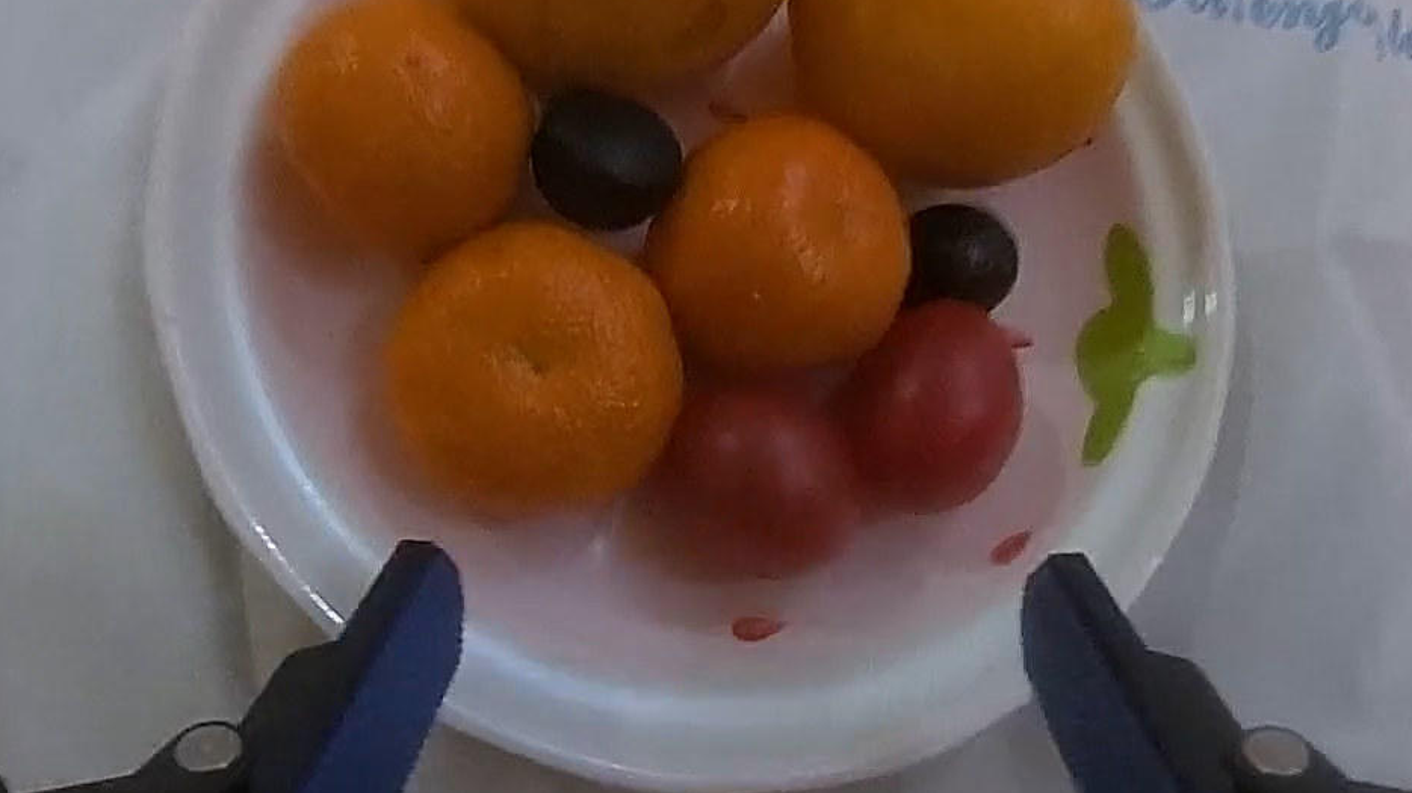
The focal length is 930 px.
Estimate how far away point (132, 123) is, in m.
0.140
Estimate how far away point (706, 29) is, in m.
0.147
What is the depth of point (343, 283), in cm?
14.2
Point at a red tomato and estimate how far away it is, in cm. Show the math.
Position in the image: (930, 411)
Endpoints: (870, 488), (1003, 330)
Span in pixels = sqrt((1003 - 870)**2 + (488 - 330)**2) = 207 px
Real span ~ 3.6 cm
Depth = focal length * real span / span in pixels = 930 * 3.6 / 207 = 16.2 cm
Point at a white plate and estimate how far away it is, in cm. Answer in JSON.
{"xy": [611, 671], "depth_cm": 13.4}
